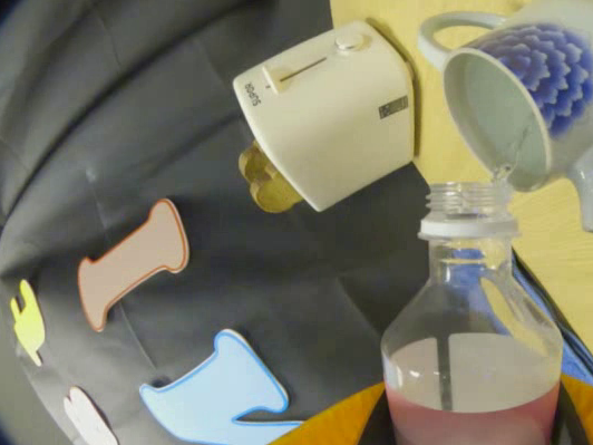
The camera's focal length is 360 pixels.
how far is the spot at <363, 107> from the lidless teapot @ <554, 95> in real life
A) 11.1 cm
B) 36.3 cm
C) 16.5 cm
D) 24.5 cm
D
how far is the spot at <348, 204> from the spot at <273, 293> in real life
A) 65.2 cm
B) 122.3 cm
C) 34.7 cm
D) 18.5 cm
D
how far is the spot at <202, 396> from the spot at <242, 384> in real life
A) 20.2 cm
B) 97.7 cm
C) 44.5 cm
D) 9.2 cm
D
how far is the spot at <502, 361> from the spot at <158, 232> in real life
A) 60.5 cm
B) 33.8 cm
A
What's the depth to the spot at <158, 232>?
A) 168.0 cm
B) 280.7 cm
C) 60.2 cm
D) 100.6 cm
C
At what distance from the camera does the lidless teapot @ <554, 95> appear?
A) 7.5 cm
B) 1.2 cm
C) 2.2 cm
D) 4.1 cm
A
